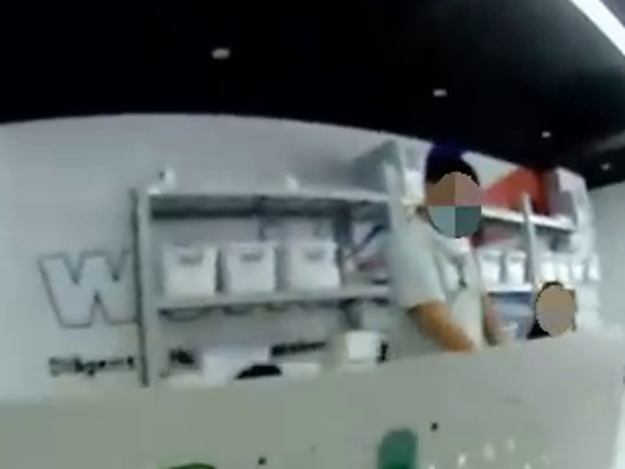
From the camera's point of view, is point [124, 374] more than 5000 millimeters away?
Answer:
no
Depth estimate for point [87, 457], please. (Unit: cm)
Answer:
About 13.9 centimeters from the camera.
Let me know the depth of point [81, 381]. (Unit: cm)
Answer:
About 217.9 centimeters.
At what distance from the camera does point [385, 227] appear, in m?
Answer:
Depth: 3.264 meters.
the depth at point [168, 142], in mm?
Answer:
About 2705 millimeters.
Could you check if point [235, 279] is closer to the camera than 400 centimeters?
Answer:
yes
